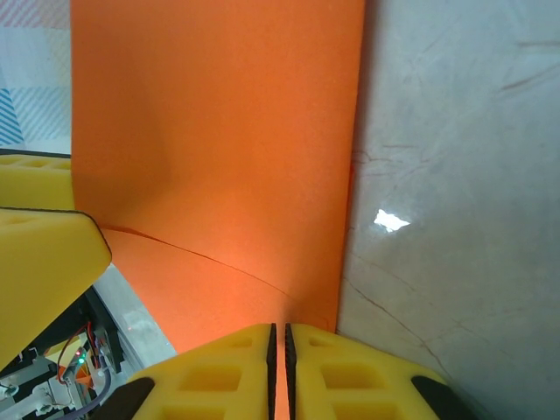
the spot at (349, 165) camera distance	7 cm
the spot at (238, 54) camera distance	7 cm
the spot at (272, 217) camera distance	8 cm
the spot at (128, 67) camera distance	10 cm
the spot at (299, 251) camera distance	8 cm
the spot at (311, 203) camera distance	7 cm
